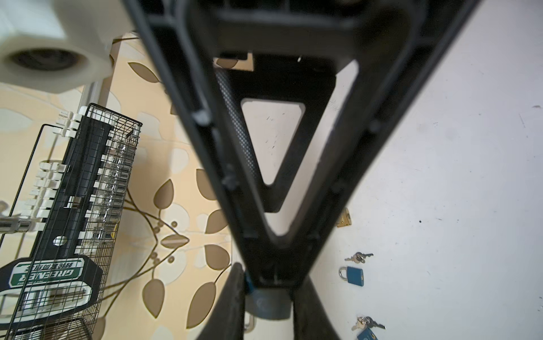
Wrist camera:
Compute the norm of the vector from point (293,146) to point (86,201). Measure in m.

0.40

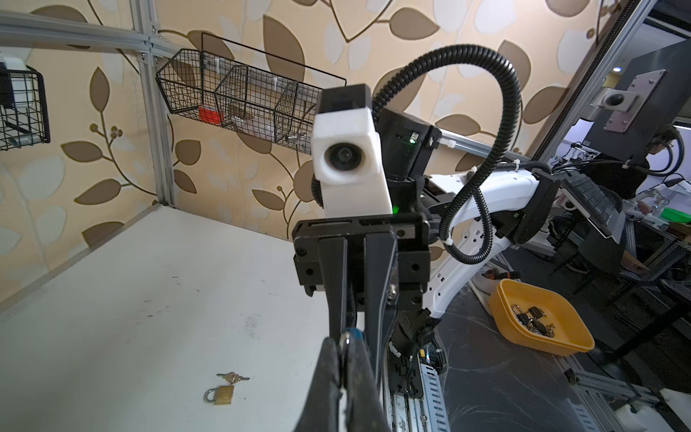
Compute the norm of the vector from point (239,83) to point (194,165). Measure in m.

0.30

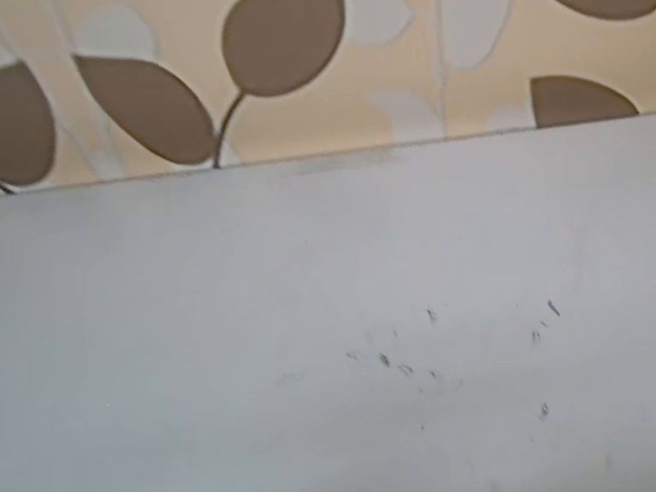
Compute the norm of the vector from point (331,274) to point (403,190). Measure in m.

0.09

